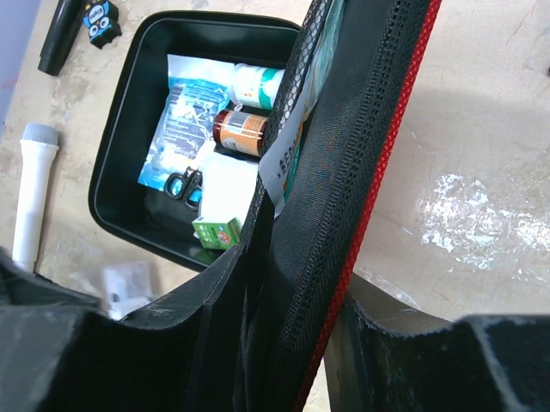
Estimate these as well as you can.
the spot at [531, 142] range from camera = 12.2 inches
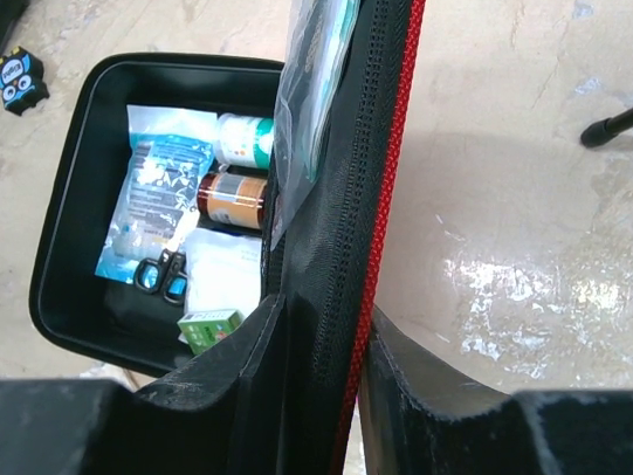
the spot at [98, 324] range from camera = 16.9 inches
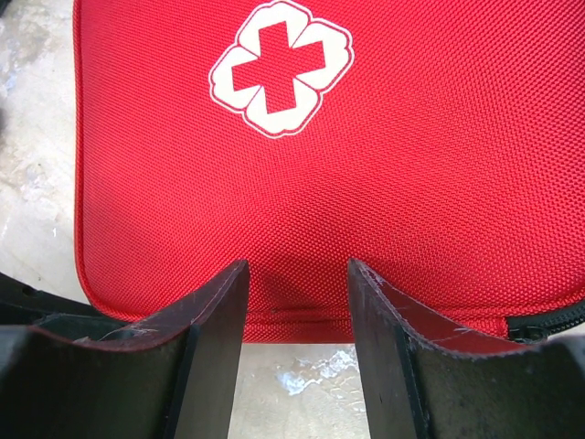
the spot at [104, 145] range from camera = 7.5 inches
